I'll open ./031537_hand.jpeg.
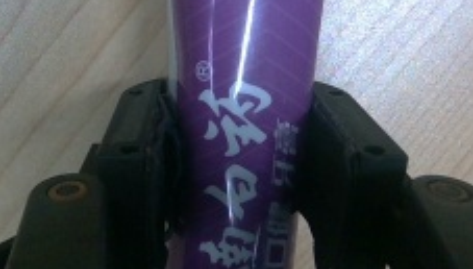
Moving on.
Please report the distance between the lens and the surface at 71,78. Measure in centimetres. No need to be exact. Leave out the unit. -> 10
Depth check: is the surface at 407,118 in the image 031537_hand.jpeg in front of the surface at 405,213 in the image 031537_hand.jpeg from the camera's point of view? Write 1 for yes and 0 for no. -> 0
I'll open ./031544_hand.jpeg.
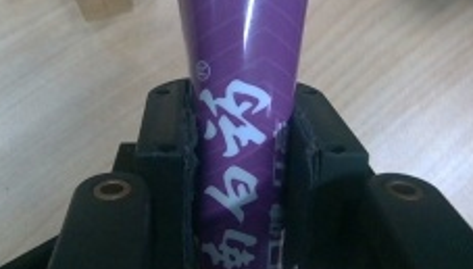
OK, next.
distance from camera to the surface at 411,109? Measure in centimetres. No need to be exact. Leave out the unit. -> 23
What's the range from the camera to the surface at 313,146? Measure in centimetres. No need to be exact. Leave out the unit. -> 8
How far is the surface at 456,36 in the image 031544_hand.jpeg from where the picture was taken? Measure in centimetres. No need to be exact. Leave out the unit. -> 24
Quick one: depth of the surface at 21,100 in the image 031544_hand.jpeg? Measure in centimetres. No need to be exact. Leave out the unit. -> 21
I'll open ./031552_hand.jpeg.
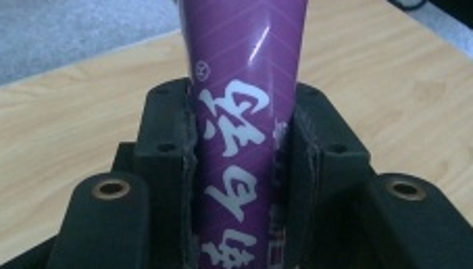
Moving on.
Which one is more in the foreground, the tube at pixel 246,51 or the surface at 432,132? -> tube at pixel 246,51
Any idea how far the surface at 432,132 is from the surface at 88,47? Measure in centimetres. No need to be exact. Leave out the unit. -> 117
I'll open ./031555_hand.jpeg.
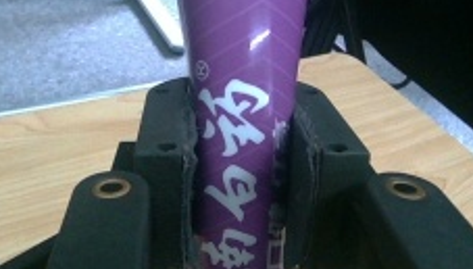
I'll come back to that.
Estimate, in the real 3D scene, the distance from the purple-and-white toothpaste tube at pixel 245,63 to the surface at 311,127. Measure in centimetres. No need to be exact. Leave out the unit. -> 2
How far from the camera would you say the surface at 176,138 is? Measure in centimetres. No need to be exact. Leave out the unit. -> 8
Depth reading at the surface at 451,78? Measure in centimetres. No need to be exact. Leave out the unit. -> 128
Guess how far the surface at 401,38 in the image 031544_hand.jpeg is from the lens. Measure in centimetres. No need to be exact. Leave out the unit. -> 24
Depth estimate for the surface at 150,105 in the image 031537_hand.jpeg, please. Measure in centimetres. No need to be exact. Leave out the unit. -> 8
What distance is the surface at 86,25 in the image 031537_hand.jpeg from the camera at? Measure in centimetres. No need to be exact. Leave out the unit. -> 10
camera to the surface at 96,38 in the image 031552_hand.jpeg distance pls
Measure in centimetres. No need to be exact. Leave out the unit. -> 139
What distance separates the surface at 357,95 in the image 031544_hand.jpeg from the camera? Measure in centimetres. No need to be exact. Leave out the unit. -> 23
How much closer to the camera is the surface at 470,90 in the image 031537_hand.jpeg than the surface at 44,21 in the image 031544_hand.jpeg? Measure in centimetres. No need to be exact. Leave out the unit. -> 10
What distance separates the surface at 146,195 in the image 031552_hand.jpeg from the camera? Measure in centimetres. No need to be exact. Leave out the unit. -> 7
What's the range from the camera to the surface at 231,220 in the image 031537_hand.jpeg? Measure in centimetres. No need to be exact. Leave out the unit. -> 8
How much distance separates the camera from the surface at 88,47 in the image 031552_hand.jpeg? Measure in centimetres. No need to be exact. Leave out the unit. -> 136
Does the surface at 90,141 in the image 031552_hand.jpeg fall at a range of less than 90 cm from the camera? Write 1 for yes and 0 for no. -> 1
